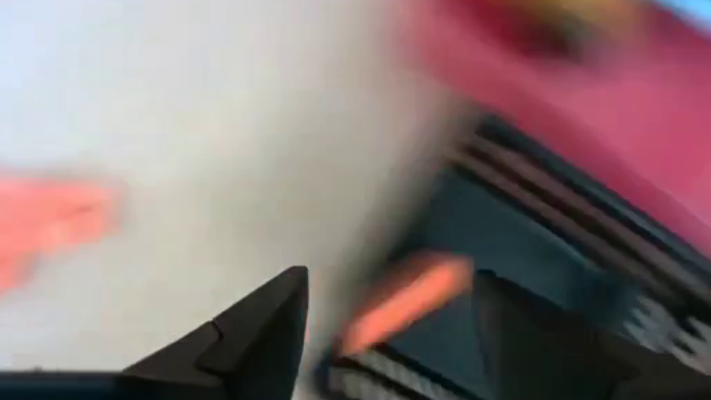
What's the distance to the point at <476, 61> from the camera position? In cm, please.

Depth: 19.9 cm.

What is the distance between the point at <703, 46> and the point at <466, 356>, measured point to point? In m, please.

About 0.185 m.

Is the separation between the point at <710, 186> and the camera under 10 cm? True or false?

false

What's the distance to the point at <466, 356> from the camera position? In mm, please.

The camera is 199 mm from the point at <466, 356>.

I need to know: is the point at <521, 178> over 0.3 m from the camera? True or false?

false

